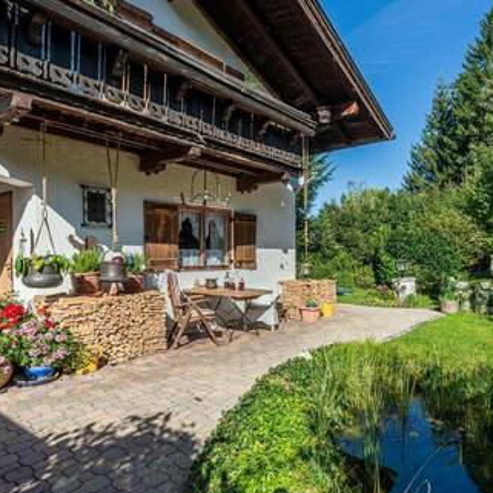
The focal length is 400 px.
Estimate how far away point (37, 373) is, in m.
4.730
